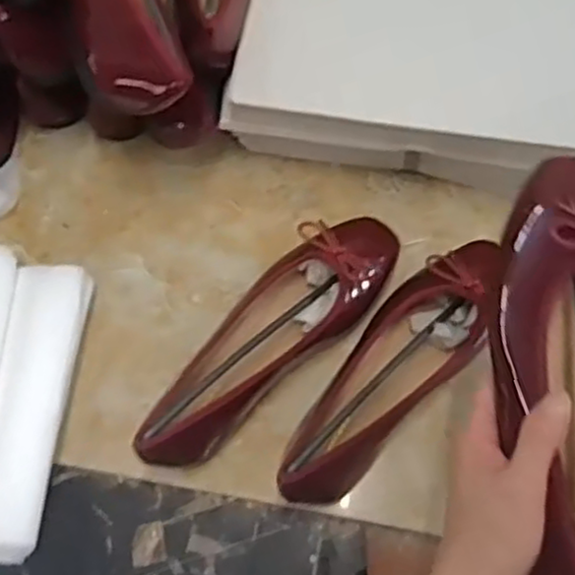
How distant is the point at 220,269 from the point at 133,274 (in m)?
0.07

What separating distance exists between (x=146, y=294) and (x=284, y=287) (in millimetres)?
109

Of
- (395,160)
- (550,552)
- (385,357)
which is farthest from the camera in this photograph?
(395,160)

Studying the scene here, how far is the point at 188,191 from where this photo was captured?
0.58 meters

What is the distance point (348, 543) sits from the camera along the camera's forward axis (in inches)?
18.90

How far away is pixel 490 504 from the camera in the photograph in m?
0.34

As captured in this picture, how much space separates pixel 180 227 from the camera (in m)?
0.57

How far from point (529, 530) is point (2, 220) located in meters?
0.46

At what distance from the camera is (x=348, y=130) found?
21.52 inches

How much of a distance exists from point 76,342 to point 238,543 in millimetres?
187

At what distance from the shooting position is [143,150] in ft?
1.96

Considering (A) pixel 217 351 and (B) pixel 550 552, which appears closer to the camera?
(B) pixel 550 552

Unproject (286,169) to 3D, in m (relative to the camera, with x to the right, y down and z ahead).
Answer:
(0.001, -0.096, 0.589)

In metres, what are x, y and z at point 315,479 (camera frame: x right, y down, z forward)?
(0.019, 0.126, 0.449)

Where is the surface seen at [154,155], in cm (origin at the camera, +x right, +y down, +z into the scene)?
(-10.8, -10.7, 59.7)

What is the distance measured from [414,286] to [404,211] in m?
0.07

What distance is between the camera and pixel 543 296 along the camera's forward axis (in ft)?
1.19

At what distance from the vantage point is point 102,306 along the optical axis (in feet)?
1.78

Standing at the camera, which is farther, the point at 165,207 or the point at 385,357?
the point at 165,207

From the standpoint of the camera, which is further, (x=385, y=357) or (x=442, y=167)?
(x=442, y=167)

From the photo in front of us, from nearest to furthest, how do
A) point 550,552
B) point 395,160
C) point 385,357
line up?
point 550,552, point 385,357, point 395,160

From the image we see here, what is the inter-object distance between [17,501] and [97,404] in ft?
0.27

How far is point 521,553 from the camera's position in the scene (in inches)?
13.02
